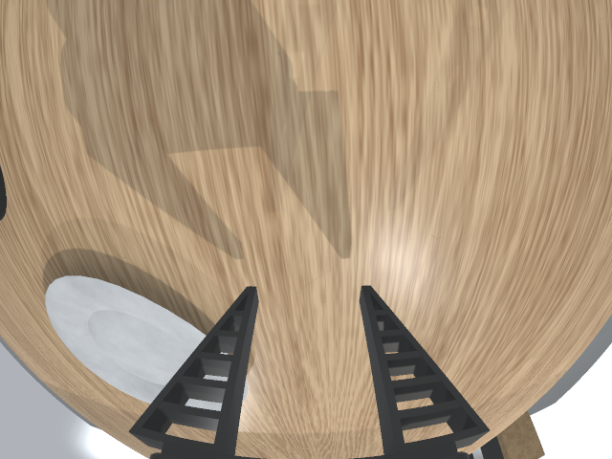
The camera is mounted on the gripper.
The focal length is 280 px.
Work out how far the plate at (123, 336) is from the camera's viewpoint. Approximately 194 millimeters.
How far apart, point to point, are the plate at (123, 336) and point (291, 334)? My estimate is 150 millimeters.
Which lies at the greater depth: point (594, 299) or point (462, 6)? point (594, 299)
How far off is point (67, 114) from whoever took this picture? 106 millimeters from the camera.
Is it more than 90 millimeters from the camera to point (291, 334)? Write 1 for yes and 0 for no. 1
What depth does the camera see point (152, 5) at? Roughly 84 millimeters.
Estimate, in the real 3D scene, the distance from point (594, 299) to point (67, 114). Straight line: 505 millimeters.
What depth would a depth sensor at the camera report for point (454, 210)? Roughly 138 millimeters.
